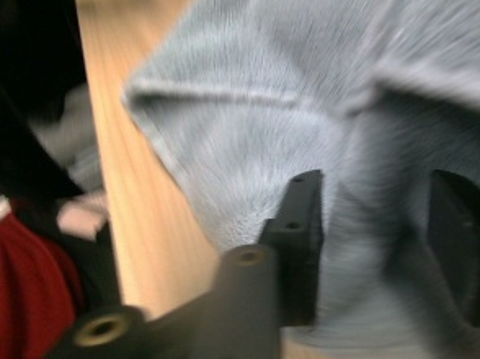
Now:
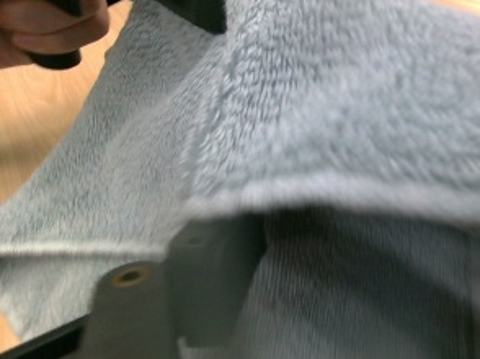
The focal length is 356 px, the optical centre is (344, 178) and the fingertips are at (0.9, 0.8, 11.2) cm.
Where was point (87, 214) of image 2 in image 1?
[241, 63]
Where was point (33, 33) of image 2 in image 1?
out of view
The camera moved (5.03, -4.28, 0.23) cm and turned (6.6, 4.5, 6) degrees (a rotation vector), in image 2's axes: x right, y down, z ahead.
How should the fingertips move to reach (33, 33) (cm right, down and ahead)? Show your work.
In image 1: out of view, so can't triangulate
Depth by eye ≈ 19.1 cm
Right of the camera ≈ -16.9 cm
Down from the camera ≈ -7.9 cm
From the fingertips = (right, down, depth) − fingertips = (-16.9, -7.9, 19.1) − (0.9, 0.8, 11.2) = (-17.8, -8.7, 7.9) cm
Between the fingers? no
